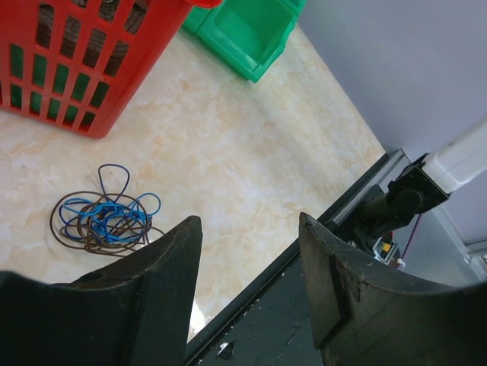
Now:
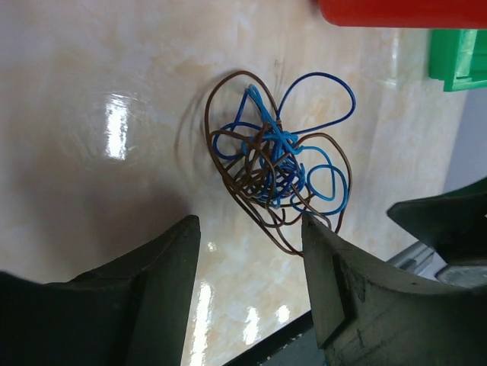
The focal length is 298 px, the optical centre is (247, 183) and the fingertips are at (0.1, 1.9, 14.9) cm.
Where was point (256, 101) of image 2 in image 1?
[84, 201]
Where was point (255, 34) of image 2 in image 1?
[62, 177]
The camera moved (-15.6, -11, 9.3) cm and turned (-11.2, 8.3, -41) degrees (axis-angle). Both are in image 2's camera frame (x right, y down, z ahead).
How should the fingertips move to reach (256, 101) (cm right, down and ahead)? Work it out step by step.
Match in image 1: (84, 201)
Lens distortion: small
Corrected for the turn = (84, 201) rotated by (11.2, -8.3, 41) degrees = (72, 2)
Shift in x = 72 - 256 = -184 px
Pixels from centre = 72 - 247 = -175 px
Depth = (focal length × move right - pixels from centre × move ahead) / shift = (298 × (-15.6) - (-175) × 9.3) / (-184) = (-4648.8 - (-1627.5)) / (-184) = -3021.3 / (-184) = 16.4 cm
Right of the camera = (x - centre x) × depth / focal length = (256 - 247) × 16.4 / 298 = 0.5 cm
Down from the camera = (y - centre y) × depth / focal length = (101 - 183) × 16.4 / 298 = -4.5 cm
From the fingertips = (right, down, depth) - fingertips = (0.5, -4.5, 16.4) - (0.1, 1.9, 14.9) = (0.4, -6.4, 1.5) cm
Would closing now pinch that exact spot? no
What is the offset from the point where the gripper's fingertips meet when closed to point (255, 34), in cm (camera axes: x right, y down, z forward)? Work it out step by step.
Match in image 1: (62, 177)
Lens distortion: small
Corrected for the turn = (62, 177) rotated by (11.2, -8.3, 41) degrees = (66, -41)
Shift in x = 66 - 255 = -189 px
Pixels from centre = 66 - 247 = -181 px
Depth = (focal length × move right - pixels from centre × move ahead) / shift = (298 × (-15.6) - (-181) × 9.3) / (-189) = (-4648.8 - (-1683.3)) / (-189) = -2965.5 / (-189) = 15.7 cm
Right of the camera = (x - centre x) × depth / focal length = (255 - 247) × 15.7 / 298 = 0.4 cm
Down from the camera = (y - centre y) × depth / focal length = (34 - 183) × 15.7 / 298 = -7.8 cm
From the fingertips = (right, down, depth) - fingertips = (0.4, -7.8, 15.7) - (0.1, 1.9, 14.9) = (0.3, -9.7, 0.8) cm
Would closing now pinch that exact spot? no
